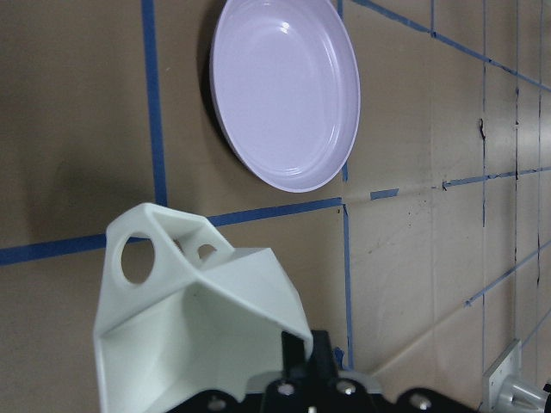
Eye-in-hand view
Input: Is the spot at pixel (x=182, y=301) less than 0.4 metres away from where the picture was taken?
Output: yes
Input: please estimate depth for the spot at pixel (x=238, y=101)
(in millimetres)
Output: Roughly 342 millimetres.
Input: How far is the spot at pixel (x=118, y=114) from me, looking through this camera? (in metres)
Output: 0.277 metres from the camera.
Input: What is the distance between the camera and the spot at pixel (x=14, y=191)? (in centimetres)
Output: The camera is 23.4 centimetres from the spot at pixel (x=14, y=191).
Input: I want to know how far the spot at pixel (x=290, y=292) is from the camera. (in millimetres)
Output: Estimated at 176 millimetres.
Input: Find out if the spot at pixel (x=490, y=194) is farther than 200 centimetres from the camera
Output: no
